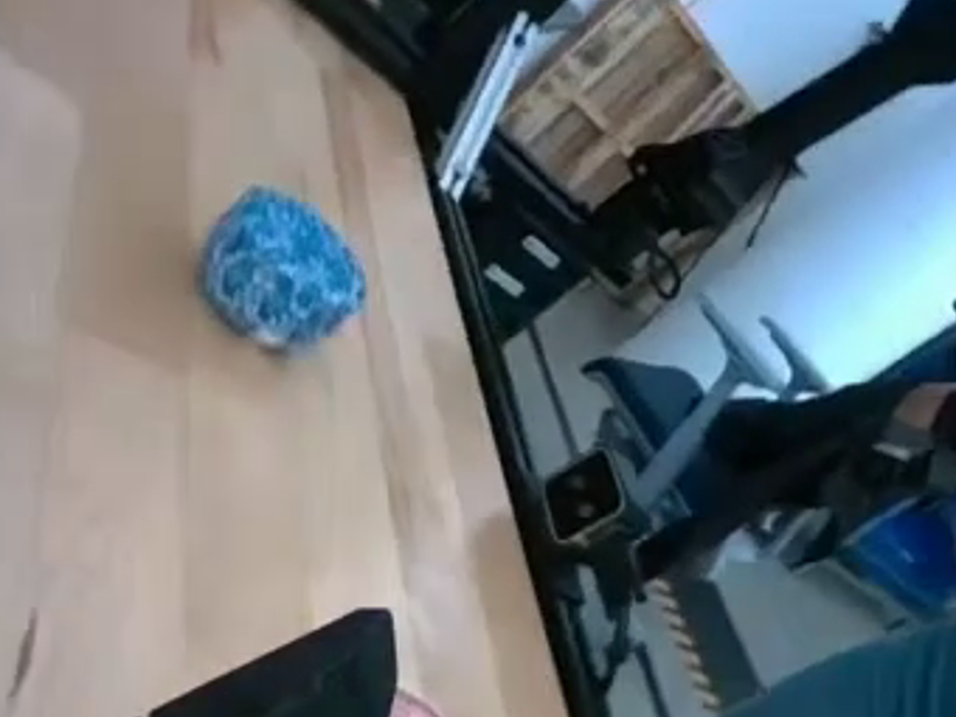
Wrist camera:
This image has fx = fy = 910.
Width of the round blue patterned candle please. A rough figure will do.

Approximately 6 centimetres.

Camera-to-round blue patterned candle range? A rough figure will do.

Depth: 35 centimetres.

